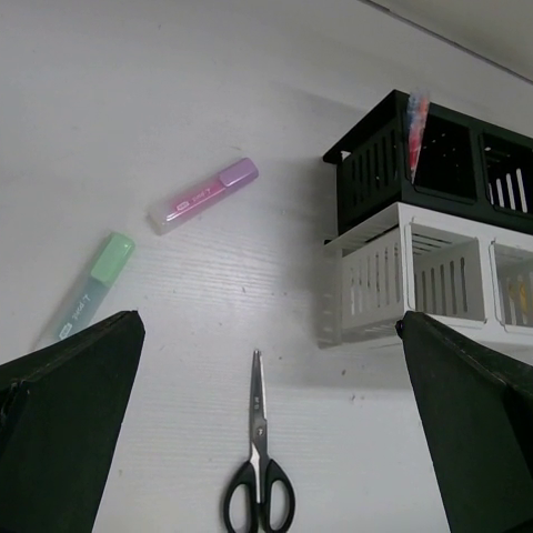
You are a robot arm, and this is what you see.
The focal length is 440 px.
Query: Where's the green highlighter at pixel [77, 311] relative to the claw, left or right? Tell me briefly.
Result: My answer: left.
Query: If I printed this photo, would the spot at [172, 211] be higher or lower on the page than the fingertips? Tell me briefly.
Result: The spot at [172, 211] is higher in the photo.
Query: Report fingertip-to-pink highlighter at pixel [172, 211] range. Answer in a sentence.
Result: It measures 26.7 cm.
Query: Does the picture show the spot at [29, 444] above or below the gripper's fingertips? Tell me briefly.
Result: The spot at [29, 444] appears below the gripper's fingertips in the picture.
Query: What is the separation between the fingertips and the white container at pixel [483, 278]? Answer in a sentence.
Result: The white container is 27.6 cm away.
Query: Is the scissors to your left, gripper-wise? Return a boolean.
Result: true
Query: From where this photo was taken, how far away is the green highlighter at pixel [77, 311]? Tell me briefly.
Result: Close to 33.5 cm.
